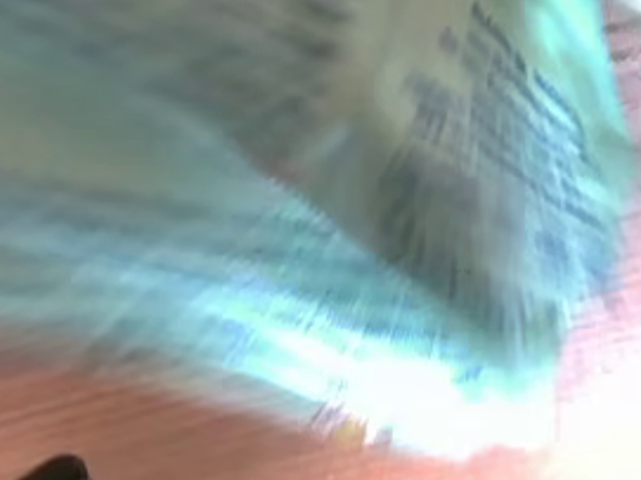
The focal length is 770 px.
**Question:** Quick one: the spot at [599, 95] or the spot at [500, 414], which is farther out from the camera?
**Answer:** the spot at [500, 414]

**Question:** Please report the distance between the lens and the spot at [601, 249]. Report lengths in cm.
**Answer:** around 11.5 centimetres

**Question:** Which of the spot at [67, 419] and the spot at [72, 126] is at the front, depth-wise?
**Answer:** the spot at [72, 126]

